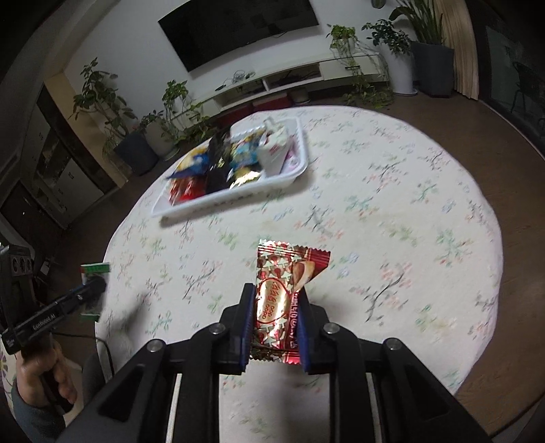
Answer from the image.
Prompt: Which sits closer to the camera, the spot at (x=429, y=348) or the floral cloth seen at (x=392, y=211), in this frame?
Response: spot at (x=429, y=348)

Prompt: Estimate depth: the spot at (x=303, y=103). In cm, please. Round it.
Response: 161

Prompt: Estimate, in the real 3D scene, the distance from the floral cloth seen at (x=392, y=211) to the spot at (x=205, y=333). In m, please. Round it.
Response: 0.20

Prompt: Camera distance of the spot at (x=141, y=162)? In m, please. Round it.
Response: 1.96

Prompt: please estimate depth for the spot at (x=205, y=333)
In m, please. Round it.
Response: 0.07

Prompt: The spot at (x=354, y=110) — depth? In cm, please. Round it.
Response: 35

